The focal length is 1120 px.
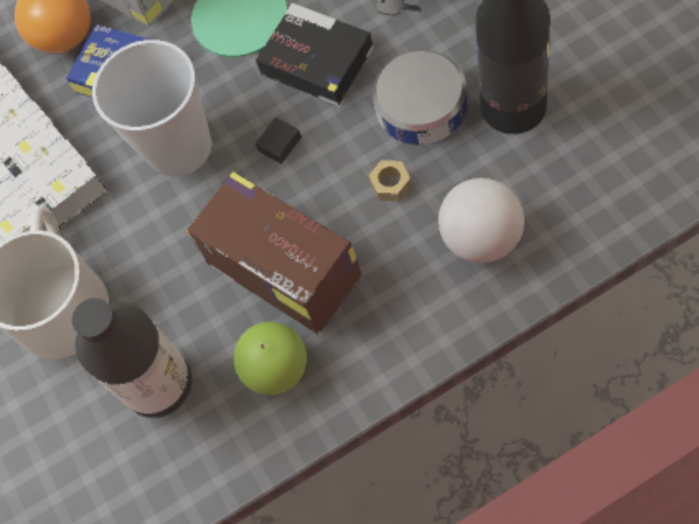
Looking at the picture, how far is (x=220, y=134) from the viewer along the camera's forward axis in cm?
105.2

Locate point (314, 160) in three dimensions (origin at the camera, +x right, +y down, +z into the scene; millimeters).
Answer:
(-33, -93, 1027)

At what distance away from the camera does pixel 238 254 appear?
0.919 m

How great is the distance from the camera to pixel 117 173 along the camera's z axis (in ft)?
3.447

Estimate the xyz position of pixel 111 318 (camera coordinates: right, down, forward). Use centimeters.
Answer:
(-17.2, 4.1, 81.2)

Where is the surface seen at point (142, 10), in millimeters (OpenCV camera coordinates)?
(-202, -246, 1086)

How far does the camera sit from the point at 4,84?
106.8cm

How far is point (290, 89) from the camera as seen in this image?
1.061 m

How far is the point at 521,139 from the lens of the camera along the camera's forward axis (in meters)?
1.007

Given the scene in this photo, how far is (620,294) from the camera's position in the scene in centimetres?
158.0

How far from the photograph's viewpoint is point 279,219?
92.6 cm

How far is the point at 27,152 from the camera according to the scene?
40.73 inches
